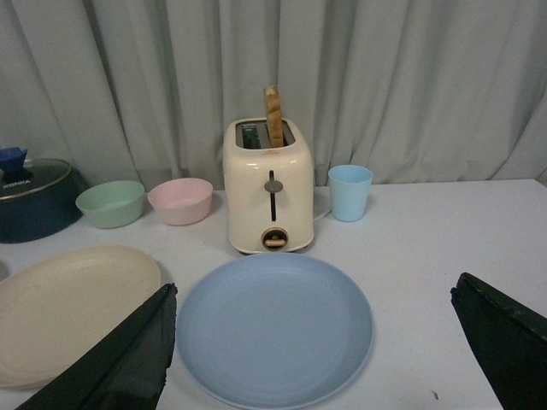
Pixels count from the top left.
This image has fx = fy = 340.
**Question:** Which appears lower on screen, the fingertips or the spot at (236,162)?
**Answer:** The fingertips.

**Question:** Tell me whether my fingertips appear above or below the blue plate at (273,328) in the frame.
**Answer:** Above.

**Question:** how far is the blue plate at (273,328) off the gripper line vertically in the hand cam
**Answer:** Down by 257mm.

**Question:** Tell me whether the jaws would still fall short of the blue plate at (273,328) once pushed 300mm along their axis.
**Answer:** No.

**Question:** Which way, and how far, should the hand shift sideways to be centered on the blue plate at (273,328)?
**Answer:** Left by 9mm.

